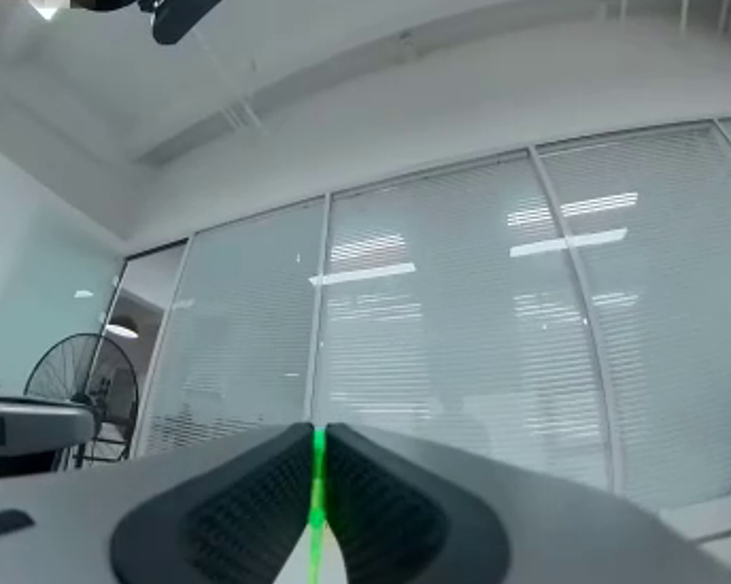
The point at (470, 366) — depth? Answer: 113 cm.
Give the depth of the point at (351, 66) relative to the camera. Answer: 204 cm.
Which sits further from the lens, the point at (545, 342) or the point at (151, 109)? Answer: The point at (151, 109).
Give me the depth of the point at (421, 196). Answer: 152 cm.
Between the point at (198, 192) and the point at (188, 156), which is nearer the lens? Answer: The point at (198, 192).
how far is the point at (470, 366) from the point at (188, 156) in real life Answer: 297 cm.
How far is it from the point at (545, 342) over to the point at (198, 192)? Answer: 243 cm.
